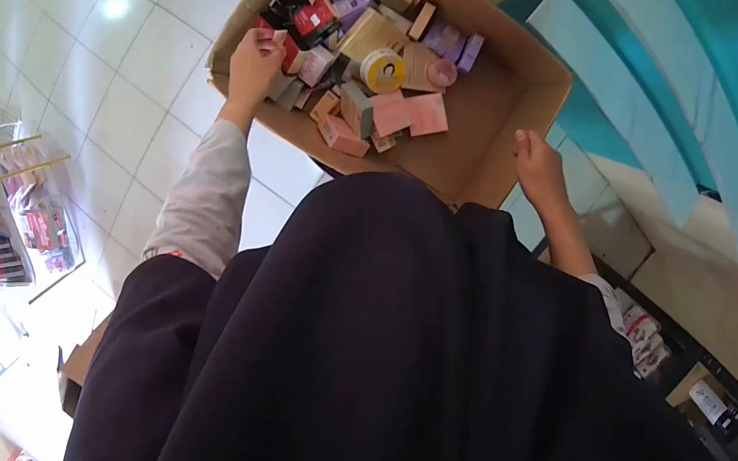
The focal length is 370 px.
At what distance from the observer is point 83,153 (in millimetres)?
1163

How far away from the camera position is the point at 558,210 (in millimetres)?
391

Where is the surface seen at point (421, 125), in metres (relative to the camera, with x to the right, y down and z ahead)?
(0.105, -0.208, 0.720)

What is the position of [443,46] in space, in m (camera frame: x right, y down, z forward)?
(0.150, -0.360, 0.661)

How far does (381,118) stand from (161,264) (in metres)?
0.54

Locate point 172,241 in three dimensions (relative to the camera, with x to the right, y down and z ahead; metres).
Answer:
(-0.180, 0.011, 0.310)

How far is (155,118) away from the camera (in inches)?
45.55

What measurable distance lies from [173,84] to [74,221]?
0.71m

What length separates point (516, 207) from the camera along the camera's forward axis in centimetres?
59.7

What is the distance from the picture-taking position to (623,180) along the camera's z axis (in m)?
1.25

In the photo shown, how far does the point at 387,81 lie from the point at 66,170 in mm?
1372

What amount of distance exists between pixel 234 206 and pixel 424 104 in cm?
47.4

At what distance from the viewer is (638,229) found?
130.3 centimetres

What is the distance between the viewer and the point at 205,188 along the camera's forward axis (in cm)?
34.6

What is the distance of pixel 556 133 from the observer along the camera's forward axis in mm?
1227

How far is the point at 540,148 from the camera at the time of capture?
422mm
